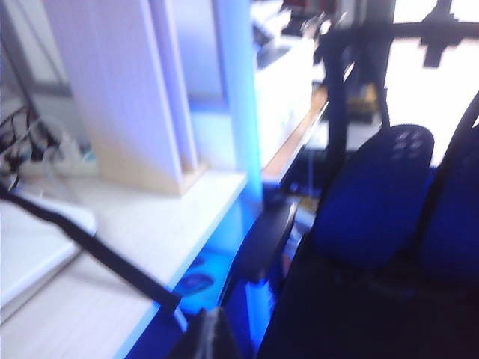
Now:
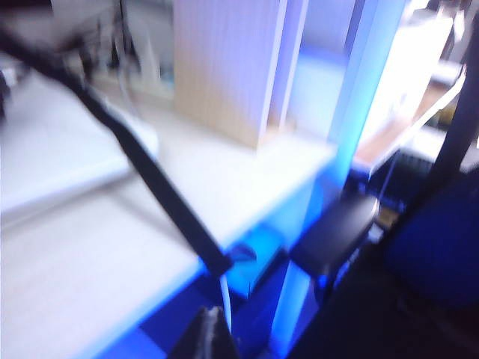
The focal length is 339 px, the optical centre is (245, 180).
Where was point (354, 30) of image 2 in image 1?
[225, 85]
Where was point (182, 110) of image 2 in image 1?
[110, 179]
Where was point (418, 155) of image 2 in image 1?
hidden
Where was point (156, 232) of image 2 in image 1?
[114, 293]
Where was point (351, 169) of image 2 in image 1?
[264, 184]
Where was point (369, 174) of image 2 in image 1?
[279, 185]
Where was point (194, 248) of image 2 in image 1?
[149, 295]
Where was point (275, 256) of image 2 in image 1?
[230, 273]
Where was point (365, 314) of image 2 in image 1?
[311, 295]
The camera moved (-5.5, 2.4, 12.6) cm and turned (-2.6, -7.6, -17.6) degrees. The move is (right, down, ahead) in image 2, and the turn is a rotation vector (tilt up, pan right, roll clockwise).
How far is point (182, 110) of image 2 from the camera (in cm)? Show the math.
Same point in image 1: (110, 179)
Lens distortion: small
Corrected for the turn = (110, 179) rotated by (2.6, 7.6, 17.6) degrees = (167, 132)
Shift in y = 132 − 110 = 22 px
Pixels from centre = 132 − 180 = -48 px
Depth = (focal length × move down − pixels from centre × move ahead) ÷ shift = (339 × 2.4 − (-48) × 12.6) ÷ 22 = (813.6 − (-604.8)) ÷ 22 = 1418.4 ÷ 22 = 64.5 cm
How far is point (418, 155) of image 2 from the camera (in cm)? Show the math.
Same point in image 1: hidden, so can't triangulate
Depth by eye ≈ 112.7 cm
